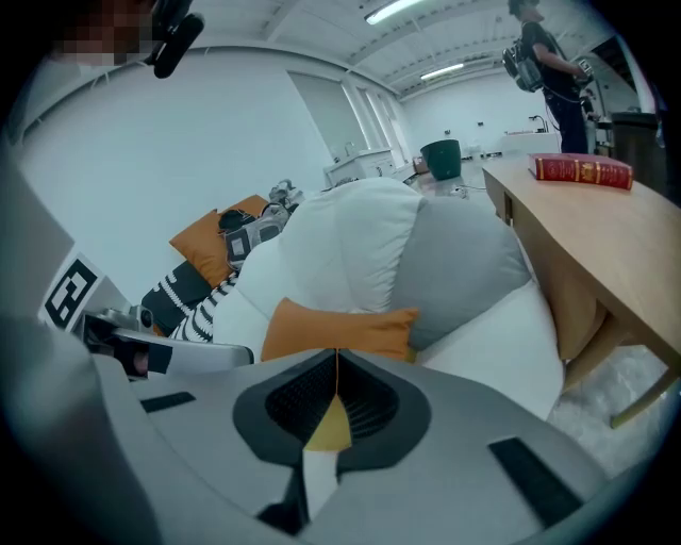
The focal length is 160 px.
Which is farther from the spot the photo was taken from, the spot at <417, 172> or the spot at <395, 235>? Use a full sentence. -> Measured from the camera, the farther of the spot at <417, 172> and the spot at <395, 235> is the spot at <417, 172>.
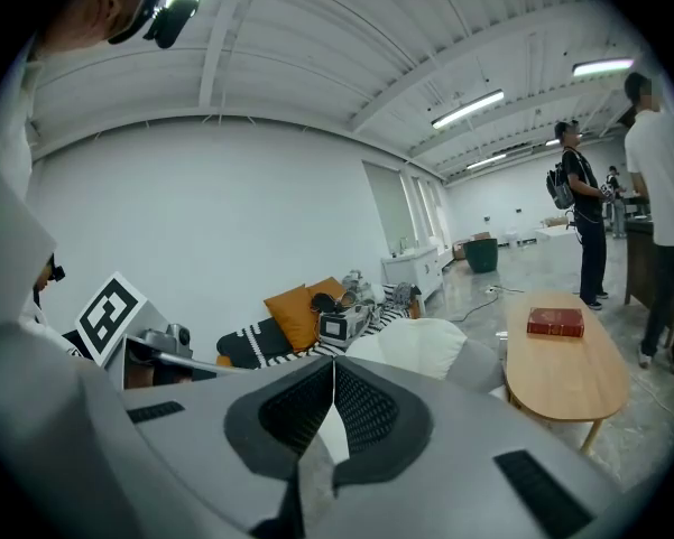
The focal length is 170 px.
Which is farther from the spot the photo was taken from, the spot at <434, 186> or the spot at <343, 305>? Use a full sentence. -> Measured from the camera, the farther of the spot at <434, 186> and the spot at <343, 305> is the spot at <434, 186>.
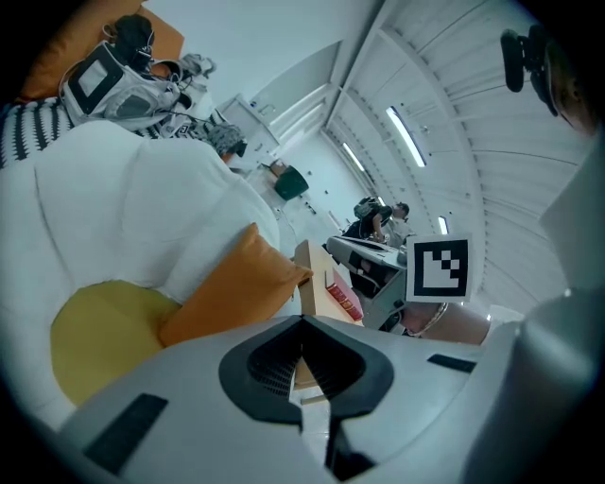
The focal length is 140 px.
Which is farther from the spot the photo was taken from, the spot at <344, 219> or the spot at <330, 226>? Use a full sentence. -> Measured from the camera, the farther of the spot at <344, 219> and the spot at <330, 226> is the spot at <344, 219>.
